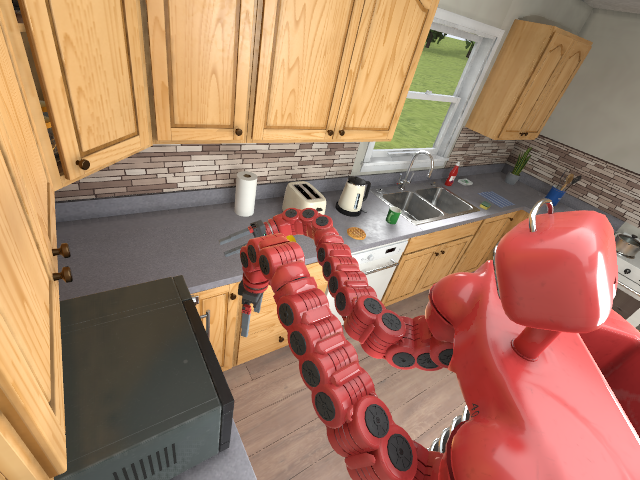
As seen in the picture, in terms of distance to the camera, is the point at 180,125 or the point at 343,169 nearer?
the point at 180,125

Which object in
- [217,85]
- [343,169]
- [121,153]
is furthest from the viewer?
[343,169]

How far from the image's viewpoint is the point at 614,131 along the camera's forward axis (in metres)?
2.810

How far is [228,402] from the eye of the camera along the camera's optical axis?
75.1 centimetres

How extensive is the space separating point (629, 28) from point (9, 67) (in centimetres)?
395.2

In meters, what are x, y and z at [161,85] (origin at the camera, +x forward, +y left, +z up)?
(1.139, 0.558, 0.544)

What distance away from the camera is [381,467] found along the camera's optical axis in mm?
502

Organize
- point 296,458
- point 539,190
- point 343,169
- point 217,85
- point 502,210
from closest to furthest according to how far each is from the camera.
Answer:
point 217,85 < point 296,458 < point 343,169 < point 502,210 < point 539,190

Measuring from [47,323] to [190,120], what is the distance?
0.985 metres

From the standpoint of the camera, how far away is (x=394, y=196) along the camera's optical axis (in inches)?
101.32

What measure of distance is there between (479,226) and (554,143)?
4.406 ft

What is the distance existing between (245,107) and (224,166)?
0.524 metres

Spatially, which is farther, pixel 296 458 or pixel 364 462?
pixel 296 458

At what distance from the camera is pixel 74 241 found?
4.666 feet

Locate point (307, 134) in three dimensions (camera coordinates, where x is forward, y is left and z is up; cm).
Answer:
(159.0, 6.1, 51.8)

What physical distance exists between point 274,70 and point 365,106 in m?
0.556

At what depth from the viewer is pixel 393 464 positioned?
505 mm

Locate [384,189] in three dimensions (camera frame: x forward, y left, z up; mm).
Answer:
(2564, -511, 400)

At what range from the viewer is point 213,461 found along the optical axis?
34.63 inches

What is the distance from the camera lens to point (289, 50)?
1.307 meters

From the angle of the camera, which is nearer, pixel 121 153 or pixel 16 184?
pixel 16 184

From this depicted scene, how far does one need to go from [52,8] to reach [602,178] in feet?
12.640

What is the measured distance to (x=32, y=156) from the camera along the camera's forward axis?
0.650 meters
